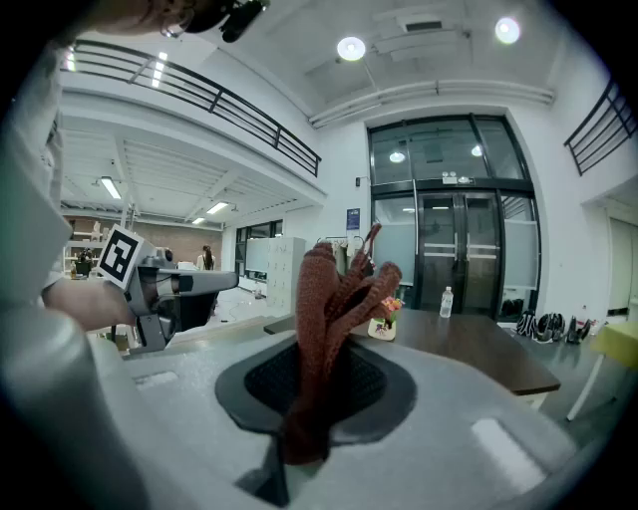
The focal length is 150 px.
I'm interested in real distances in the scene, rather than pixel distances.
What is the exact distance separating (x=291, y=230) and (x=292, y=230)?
42 mm

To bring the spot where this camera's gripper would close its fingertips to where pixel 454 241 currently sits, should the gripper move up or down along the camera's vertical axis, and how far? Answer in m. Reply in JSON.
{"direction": "up", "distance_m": 0.332}

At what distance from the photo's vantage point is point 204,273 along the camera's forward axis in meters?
0.189

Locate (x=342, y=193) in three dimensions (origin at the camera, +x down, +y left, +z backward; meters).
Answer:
(-1.379, -0.482, -3.112)

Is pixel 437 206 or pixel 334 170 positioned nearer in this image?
pixel 437 206

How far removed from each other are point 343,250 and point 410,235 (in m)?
1.333

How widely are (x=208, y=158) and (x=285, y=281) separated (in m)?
2.770

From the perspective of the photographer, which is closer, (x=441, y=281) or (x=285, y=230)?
(x=441, y=281)

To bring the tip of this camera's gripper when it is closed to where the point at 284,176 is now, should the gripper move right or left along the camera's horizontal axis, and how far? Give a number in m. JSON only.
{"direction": "left", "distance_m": 0.606}

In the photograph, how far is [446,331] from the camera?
0.603 m

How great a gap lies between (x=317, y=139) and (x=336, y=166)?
1153 mm

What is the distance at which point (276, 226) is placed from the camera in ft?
16.227

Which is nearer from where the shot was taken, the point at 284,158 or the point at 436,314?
the point at 436,314

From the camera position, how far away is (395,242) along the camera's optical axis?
2793 millimetres

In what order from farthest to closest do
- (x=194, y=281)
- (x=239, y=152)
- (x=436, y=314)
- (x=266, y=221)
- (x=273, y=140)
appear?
(x=266, y=221)
(x=273, y=140)
(x=239, y=152)
(x=436, y=314)
(x=194, y=281)

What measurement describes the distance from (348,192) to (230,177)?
231.2cm

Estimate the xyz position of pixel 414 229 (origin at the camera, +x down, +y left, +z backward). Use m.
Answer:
(-0.527, -1.791, -2.585)

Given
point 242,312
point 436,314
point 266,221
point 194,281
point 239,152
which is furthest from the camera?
point 266,221

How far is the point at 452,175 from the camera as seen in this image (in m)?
2.034

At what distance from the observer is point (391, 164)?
111.23 inches

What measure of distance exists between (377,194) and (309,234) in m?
1.775

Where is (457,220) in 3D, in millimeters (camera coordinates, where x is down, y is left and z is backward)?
(-654, -2441, -2110)

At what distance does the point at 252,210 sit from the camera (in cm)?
469.3

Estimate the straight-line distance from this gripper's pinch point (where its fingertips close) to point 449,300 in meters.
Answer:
1.078

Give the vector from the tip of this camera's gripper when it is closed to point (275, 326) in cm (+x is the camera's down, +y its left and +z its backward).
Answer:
(28.4, 21.0, -57.6)

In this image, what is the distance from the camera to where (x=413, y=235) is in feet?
8.506

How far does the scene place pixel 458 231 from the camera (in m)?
2.103
